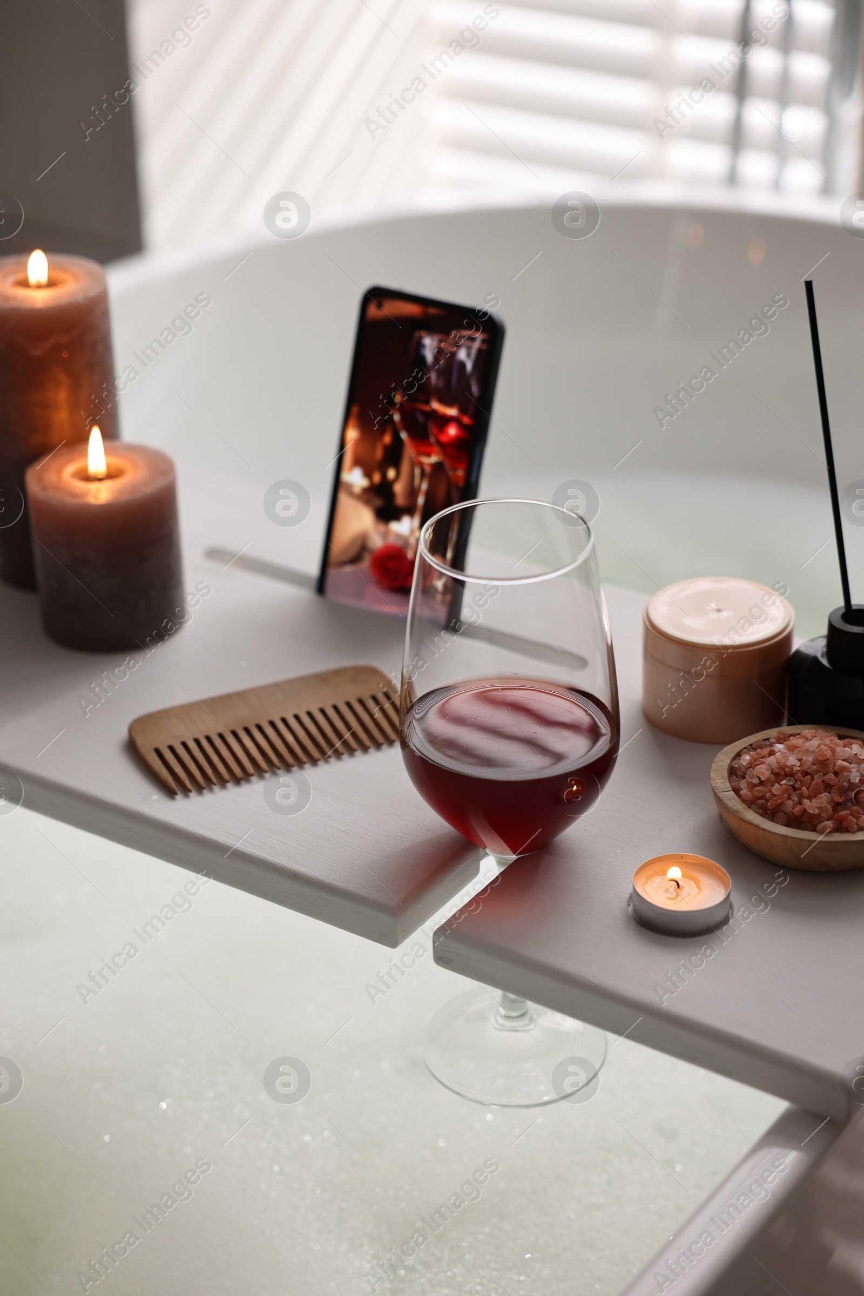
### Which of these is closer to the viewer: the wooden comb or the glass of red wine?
the glass of red wine

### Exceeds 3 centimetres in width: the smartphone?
yes

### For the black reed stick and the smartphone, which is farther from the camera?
the smartphone

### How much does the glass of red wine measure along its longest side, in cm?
20.8 centimetres

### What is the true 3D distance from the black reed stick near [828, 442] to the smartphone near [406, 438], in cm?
22.0 centimetres

